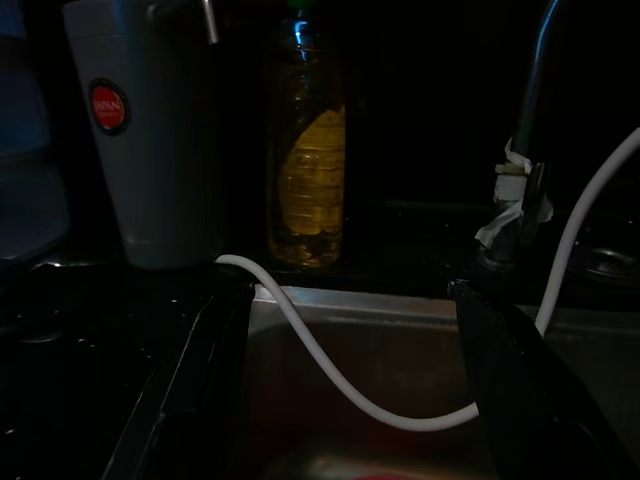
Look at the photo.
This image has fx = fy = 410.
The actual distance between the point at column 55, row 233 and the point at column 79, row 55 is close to 8.2 inches.
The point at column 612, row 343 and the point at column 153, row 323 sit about 15.4 inches from each other.
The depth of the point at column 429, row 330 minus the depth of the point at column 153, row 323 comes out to 2.0 inches.
